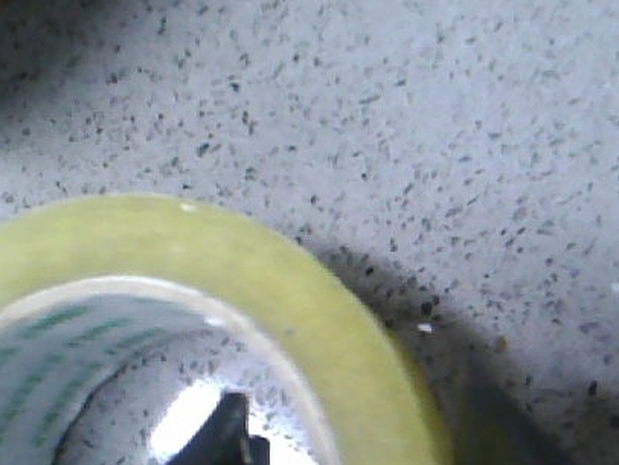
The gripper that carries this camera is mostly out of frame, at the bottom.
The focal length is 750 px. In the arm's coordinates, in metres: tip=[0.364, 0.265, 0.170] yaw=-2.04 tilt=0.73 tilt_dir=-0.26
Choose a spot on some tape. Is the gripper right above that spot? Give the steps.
Tape: pixel (388, 394)
Spot straight below the gripper: (363, 443)
Gap right in the picture ≈ 0.004 m
Gap up in the picture ≈ 0.007 m
Picture right, in the arm's axes = (cos(yaw), sin(yaw)) = (cos(-2.04), sin(-2.04)) = (-0.452, -0.892)
Picture up, in the arm's axes = (-sin(yaw), cos(yaw)) = (0.892, -0.452)
Move = gap right · picture right + gap up · picture up = 0.004 · (-0.452, -0.892) + 0.007 · (0.892, -0.452) = (0.004, -0.007) m
Goal = tip + move = (0.364, 0.265) + (0.004, -0.007) = (0.368, 0.258) m
Distance to move = √(0.004² + (-0.007)²) = 0.008 m
Lined up (within 0.02 m)? 0.008 < 0.02, so yes
